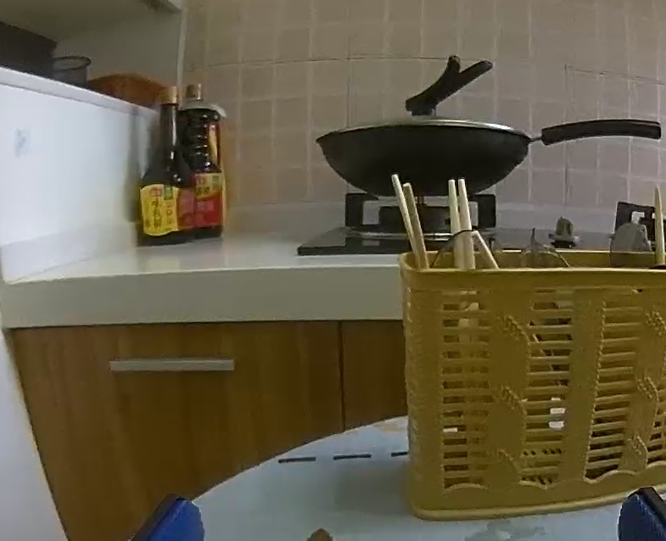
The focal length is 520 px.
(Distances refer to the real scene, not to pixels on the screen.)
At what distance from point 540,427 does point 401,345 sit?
227 mm

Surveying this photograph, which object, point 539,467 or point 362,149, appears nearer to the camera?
point 539,467

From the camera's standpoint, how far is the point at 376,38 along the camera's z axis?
100.5cm

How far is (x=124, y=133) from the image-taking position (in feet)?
2.730

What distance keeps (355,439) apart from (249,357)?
0.529ft

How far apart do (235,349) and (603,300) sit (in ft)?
1.158

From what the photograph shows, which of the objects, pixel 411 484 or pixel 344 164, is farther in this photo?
pixel 344 164

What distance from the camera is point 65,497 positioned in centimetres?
56.7

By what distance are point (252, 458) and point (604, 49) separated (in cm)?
103.8

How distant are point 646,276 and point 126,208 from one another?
0.811 meters

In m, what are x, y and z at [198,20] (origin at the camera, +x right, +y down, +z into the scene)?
(-0.309, -0.555, 1.036)

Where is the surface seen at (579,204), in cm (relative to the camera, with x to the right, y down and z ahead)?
(50.2, -15.1, 99.8)

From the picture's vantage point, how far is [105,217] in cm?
78.3

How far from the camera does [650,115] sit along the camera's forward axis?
951 mm

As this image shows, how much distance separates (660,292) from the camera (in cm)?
23.8

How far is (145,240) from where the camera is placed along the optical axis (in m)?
0.854

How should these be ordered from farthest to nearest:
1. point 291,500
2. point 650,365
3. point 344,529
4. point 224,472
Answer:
point 224,472 → point 291,500 → point 344,529 → point 650,365

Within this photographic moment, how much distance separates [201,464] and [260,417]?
0.097 meters

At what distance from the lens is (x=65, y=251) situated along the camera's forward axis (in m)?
0.656

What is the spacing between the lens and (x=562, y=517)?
0.827 ft

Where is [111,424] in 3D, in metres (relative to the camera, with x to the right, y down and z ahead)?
(-0.255, 0.162, 0.536)

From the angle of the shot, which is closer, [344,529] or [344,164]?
[344,529]

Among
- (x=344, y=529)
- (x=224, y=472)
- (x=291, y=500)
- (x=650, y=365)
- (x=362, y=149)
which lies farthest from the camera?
(x=362, y=149)
